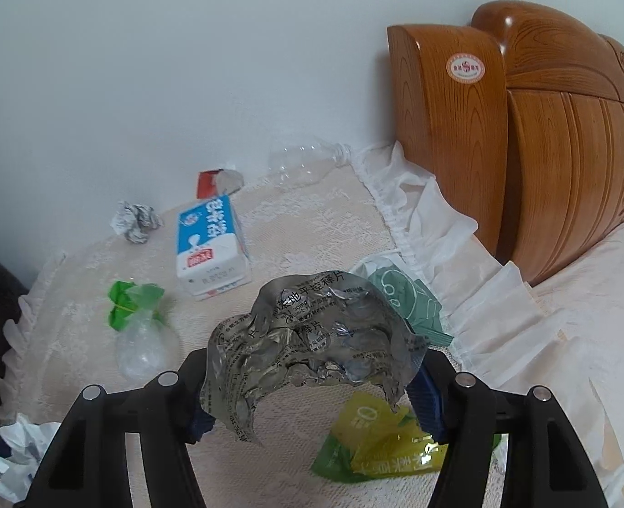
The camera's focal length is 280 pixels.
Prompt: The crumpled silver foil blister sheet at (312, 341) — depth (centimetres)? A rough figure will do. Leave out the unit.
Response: 8

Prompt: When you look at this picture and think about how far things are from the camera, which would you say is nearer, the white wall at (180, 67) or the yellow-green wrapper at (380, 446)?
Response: yellow-green wrapper

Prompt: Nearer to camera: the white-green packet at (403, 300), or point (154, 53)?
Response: white-green packet at (403, 300)

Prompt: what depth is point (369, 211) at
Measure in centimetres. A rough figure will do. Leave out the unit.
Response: 31

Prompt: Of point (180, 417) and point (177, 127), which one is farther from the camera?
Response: point (177, 127)

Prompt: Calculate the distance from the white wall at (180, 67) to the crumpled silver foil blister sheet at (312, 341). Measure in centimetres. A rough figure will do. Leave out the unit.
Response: 36

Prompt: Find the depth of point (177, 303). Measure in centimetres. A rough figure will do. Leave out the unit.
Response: 27

